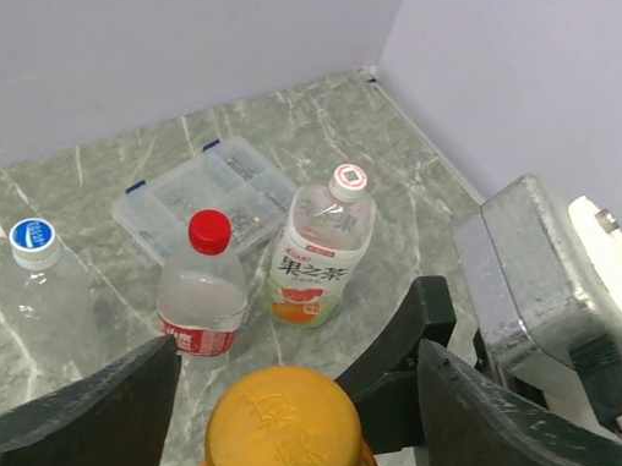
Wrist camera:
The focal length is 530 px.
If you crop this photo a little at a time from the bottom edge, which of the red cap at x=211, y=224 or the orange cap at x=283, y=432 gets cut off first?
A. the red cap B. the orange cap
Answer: B
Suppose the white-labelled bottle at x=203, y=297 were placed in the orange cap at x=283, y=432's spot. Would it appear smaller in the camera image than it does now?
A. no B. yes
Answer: A
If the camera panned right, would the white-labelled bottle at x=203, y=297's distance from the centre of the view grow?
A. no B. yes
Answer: B
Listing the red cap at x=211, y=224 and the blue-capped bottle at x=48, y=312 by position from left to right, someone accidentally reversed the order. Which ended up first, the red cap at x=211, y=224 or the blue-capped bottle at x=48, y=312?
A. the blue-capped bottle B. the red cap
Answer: B
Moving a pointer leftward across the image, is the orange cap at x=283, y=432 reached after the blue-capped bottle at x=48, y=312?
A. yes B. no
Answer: B
